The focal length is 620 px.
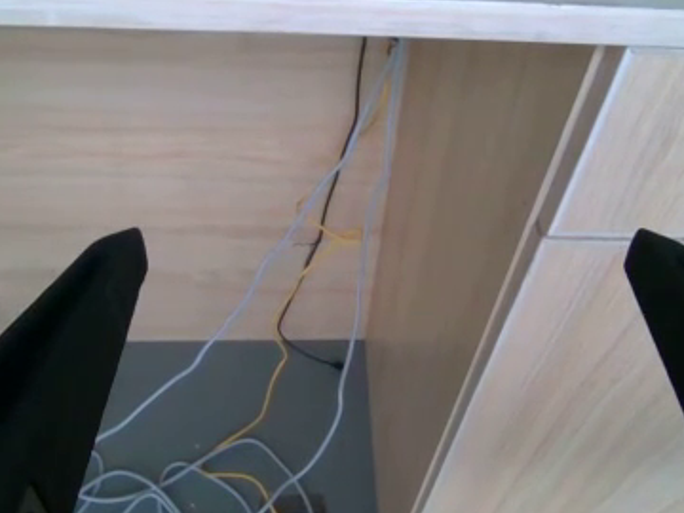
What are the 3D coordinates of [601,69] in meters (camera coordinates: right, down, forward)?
(0.134, -0.096, 0.325)

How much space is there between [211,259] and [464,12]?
2.767 feet

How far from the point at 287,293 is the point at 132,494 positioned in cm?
43.3

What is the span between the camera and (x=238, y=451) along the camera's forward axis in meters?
1.10

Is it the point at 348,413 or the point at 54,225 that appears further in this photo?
the point at 348,413

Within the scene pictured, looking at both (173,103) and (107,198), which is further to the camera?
(107,198)

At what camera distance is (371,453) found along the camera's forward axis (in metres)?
1.11

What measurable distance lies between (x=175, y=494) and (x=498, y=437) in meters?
0.67

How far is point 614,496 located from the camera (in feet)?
2.34

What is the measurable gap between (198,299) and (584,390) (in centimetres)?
78.0

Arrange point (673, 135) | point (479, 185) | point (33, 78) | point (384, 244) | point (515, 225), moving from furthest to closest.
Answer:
point (384, 244) > point (33, 78) > point (479, 185) > point (515, 225) > point (673, 135)

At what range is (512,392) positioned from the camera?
21.04 inches

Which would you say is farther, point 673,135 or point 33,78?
point 33,78

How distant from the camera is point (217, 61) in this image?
0.81 meters

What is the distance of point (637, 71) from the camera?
31.6 centimetres

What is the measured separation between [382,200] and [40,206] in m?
0.54

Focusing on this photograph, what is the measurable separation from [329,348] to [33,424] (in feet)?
3.80

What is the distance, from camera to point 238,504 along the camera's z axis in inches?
41.16

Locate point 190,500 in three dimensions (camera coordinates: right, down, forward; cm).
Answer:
(-25.6, 41.5, 104.7)

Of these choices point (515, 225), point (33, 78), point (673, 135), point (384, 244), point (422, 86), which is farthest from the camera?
point (384, 244)

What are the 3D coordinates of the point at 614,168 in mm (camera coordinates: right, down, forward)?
(160, -51, 368)

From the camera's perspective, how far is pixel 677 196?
39.1cm

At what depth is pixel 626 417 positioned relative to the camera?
0.58 meters
